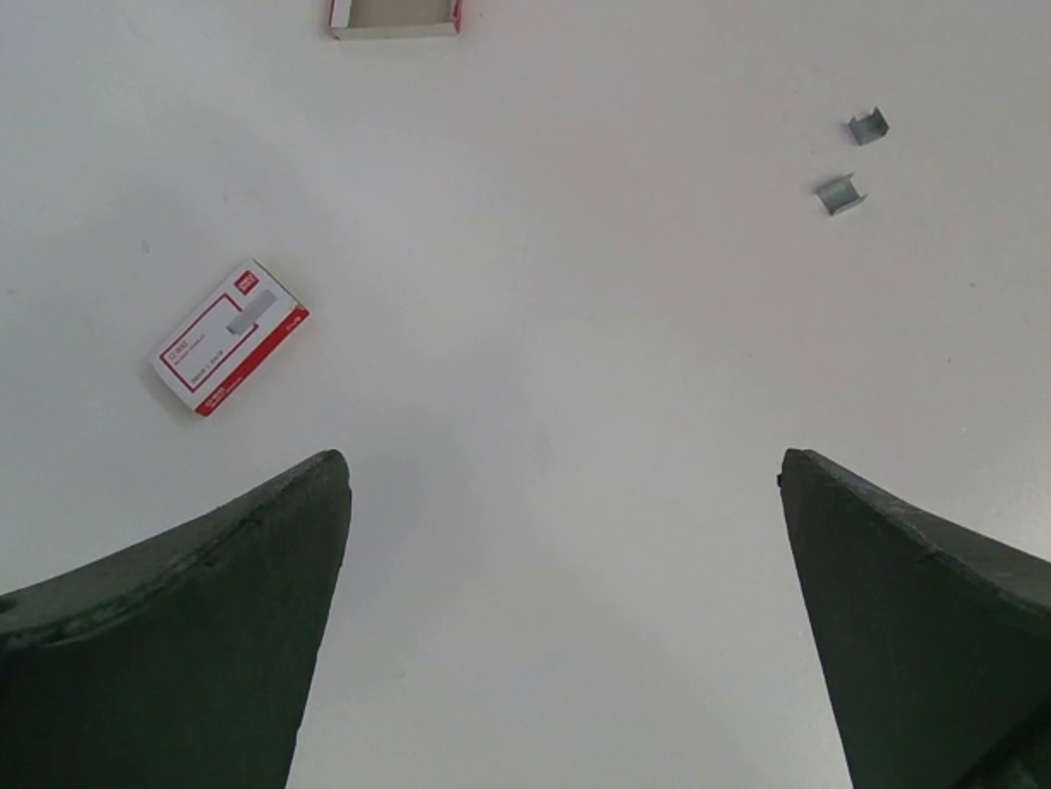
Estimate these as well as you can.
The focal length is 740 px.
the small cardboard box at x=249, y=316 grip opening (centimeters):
4.0
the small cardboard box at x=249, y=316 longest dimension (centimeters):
6.9
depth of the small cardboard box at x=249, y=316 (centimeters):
34.3
